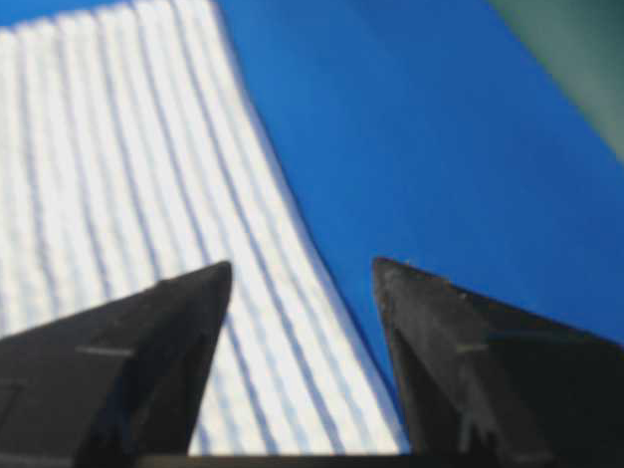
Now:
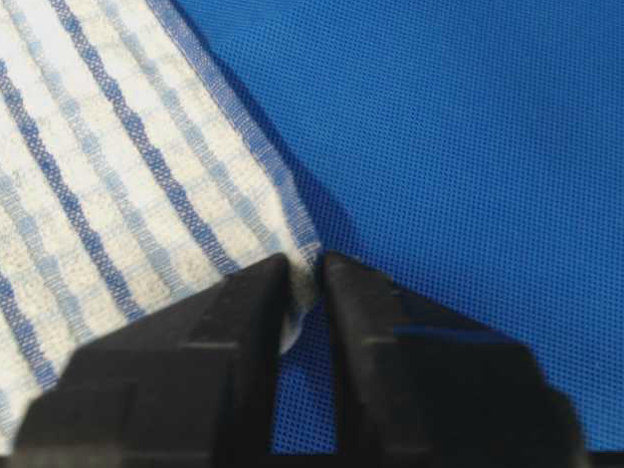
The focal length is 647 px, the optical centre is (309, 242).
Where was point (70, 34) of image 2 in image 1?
[262, 271]
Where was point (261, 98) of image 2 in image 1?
[363, 323]
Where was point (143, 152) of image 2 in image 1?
[294, 346]
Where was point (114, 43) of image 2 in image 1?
[286, 280]
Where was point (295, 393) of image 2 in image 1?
out of view
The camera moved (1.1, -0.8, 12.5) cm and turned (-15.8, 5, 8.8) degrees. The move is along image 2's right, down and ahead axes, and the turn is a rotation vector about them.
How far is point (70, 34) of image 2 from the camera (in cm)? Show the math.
Same point in image 1: (262, 271)
Lens distortion: small
Corrected for the turn = (262, 271) rotated by (15.8, -5, -8.8) degrees = (194, 102)
Shift in x = 194 − 70 = 124 px
Pixels from centre = 194 − 309 = -115 px
Depth = (focal length × move right − pixels from centre × move ahead) ÷ shift = (647 × 1.1 − (-115) × 12.5) ÷ 124 = (711.7 − (-1437.5)) ÷ 124 = 2149.2 ÷ 124 = 17.3 cm
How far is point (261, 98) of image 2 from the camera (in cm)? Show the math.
Same point in image 1: (363, 323)
Lens distortion: small
Corrected for the turn = (363, 323) rotated by (15.8, -5, -8.8) degrees = (304, 139)
Shift in x = 304 − 261 = 43 px
Pixels from centre = 304 − 309 = -5 px
Depth = (focal length × move right − pixels from centre × move ahead) ÷ shift = (647 × 1.1 − (-5) × 12.5) ÷ 43 = (711.7 − (-62.5)) ÷ 43 = 774.2 ÷ 43 = 18.0 cm
